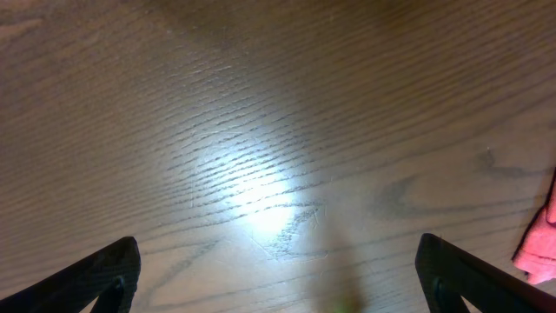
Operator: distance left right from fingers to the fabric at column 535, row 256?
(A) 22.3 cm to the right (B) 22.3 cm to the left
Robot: A
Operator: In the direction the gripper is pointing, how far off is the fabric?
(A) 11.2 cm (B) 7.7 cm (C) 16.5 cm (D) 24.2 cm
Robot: A
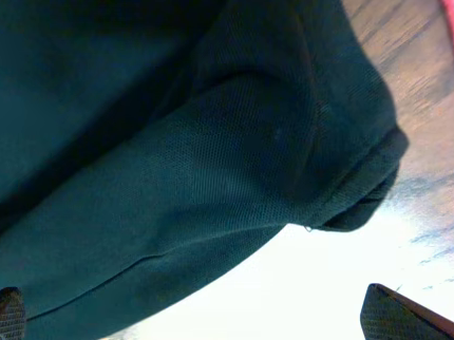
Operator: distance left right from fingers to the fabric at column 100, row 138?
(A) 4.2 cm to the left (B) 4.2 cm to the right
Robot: A
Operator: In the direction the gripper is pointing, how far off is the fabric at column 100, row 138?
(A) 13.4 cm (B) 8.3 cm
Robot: B
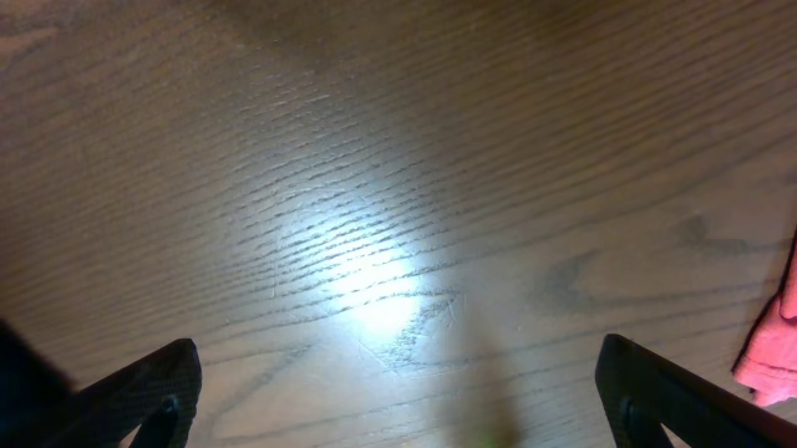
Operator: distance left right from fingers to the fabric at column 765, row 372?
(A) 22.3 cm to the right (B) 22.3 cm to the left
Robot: A
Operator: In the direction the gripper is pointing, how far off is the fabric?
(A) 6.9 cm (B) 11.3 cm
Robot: B
